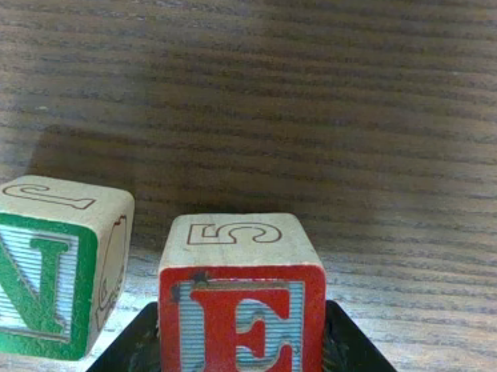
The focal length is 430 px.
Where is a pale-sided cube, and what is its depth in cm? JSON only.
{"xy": [240, 266], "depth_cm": 7.7}
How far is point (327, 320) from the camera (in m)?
0.082
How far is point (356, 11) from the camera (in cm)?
10.2
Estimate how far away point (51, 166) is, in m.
0.109
